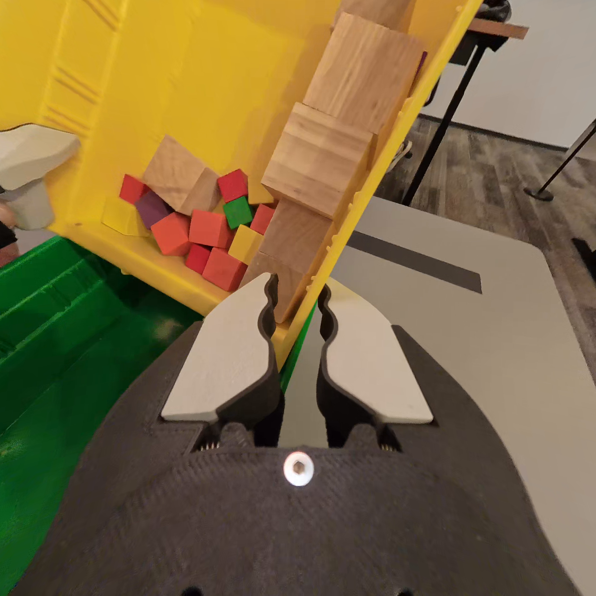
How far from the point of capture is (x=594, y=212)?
7.438 feet

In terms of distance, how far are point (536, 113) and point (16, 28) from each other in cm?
484.0

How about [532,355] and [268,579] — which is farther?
[532,355]

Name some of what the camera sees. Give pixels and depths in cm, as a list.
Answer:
- coloured cubes [209, 229]: 18.7 cm
- green box [64, 338]: 22.1 cm
- grey table [483, 354]: 29.6 cm
- wooden cubes [322, 167]: 14.0 cm

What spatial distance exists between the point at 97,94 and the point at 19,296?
154 millimetres

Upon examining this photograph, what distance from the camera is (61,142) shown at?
0.156 m

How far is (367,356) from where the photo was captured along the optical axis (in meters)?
0.080

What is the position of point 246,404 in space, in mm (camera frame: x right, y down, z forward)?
(-14, 28, 67)

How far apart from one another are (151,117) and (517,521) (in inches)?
11.31

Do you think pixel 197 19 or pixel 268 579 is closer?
pixel 268 579

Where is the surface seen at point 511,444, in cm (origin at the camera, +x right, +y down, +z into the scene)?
(20.1, 13.7, 23.5)

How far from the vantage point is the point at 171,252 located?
0.198m

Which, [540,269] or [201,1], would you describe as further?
[540,269]

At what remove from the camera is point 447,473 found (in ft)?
0.173

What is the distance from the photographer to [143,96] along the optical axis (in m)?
0.189

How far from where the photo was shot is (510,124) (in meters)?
3.280

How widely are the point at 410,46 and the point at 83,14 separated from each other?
189 mm

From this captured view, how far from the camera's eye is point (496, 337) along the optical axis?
1.032 ft
